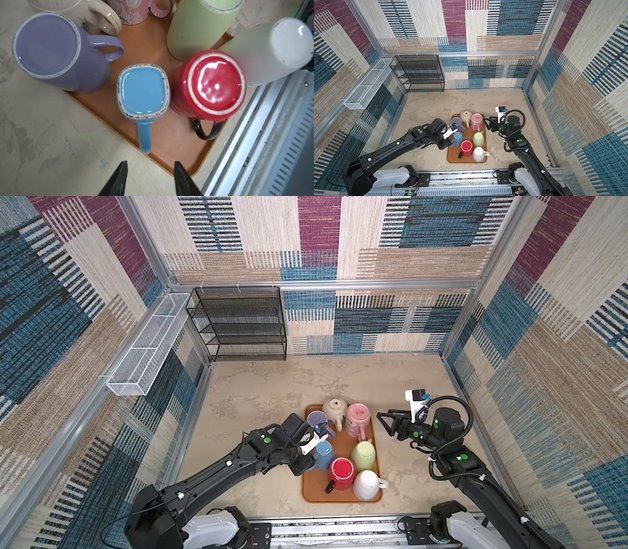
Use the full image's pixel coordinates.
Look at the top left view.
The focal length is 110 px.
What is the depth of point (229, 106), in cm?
12.7
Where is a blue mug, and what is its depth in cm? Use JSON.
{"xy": [143, 91], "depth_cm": 10.5}
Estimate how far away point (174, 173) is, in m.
0.09
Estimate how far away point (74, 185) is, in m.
0.19
